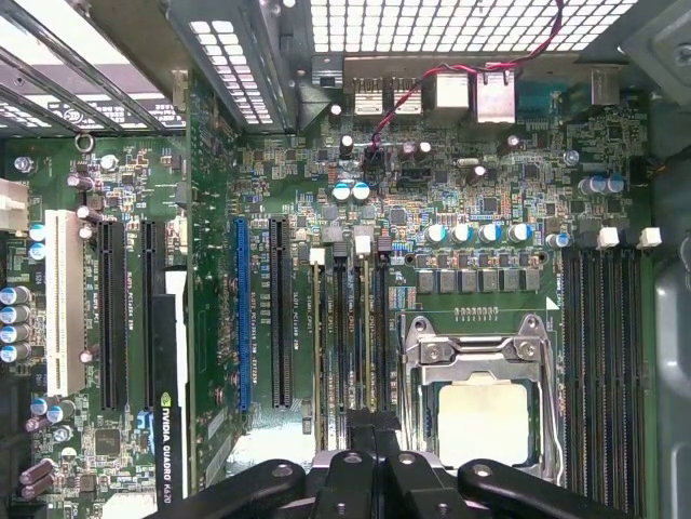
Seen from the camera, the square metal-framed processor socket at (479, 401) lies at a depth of 0.20 meters.
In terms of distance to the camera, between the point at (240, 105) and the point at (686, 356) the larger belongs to the point at (686, 356).
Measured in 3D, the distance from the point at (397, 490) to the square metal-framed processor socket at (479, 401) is 0.11 meters.
